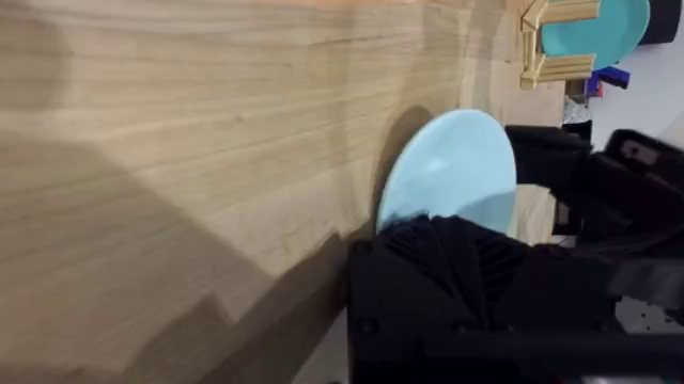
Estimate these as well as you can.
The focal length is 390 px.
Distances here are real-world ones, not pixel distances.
Q: How far off is the spot at x=384, y=141 from the spot at x=395, y=52? Use a full sentence.
A: In the real scene, the spot at x=395, y=52 and the spot at x=384, y=141 are separated by 45 mm, point to point.
Q: How far off is the spot at x=154, y=350 from the spot at x=220, y=330? Use a full sentence.
A: In the real scene, the spot at x=220, y=330 and the spot at x=154, y=350 are separated by 21 mm, point to point.
Q: How far off is the spot at x=433, y=178 from the spot at x=328, y=49? Use a full sentence.
A: In the real scene, the spot at x=328, y=49 and the spot at x=433, y=178 are separated by 88 mm, point to point.
Q: please estimate depth for the spot at x=395, y=52
Use a full sentence.
A: The spot at x=395, y=52 lies at roughly 191 mm from the camera.
Q: Give the depth of the spot at x=154, y=350 relative to the camera. Use a full sentence.
A: The spot at x=154, y=350 has a depth from the camera of 97 mm.
Q: What distance separates the spot at x=328, y=49 from the camera? Use a full sentence.
A: Along the camera's viewing axis, the spot at x=328, y=49 is 145 mm out.
Q: Does the spot at x=119, y=138 appear deeper in the image than the spot at x=433, y=178?
A: No.
Q: Is the spot at x=384, y=141 nearer the camera than the spot at x=220, y=330, or is it the reverse? Use a full sentence.
A: Between the spot at x=384, y=141 and the spot at x=220, y=330, the lens is nearest to the spot at x=220, y=330.
